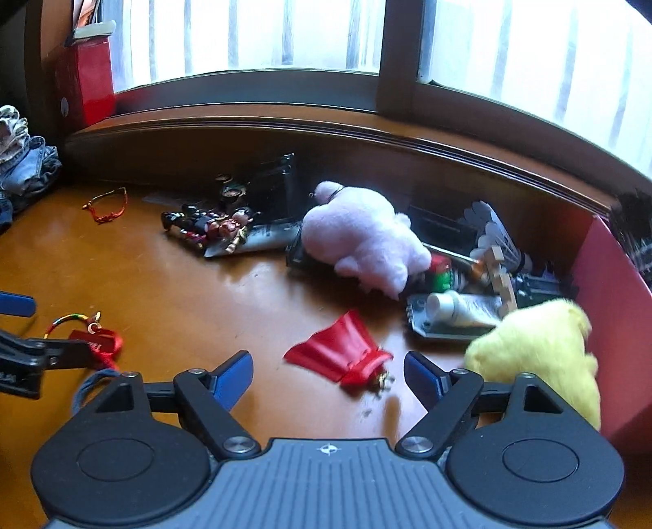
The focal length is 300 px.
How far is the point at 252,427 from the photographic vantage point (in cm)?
14.8

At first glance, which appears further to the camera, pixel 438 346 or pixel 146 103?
pixel 146 103

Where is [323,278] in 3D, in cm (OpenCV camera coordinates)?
(-0.6, -0.5, 24.0)

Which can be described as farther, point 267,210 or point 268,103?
point 268,103

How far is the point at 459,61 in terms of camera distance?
0.343 meters

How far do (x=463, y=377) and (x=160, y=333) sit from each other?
191 millimetres

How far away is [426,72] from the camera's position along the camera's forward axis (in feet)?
0.911

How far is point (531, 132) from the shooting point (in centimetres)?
26.2

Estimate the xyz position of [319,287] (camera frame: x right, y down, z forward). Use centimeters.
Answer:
(-0.9, 0.3, 23.2)

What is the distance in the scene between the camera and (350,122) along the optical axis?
269mm

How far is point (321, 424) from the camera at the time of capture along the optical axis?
0.153 meters

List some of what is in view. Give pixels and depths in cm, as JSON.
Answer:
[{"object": "crumpled red satin bag", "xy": [338, 352], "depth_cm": 17.9}]

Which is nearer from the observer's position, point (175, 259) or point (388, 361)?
point (388, 361)

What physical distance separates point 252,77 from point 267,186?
0.253 metres

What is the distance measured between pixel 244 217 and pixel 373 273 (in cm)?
12.4

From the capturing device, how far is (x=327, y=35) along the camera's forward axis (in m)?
0.377

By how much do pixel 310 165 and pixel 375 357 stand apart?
0.635ft

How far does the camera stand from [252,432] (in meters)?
0.146
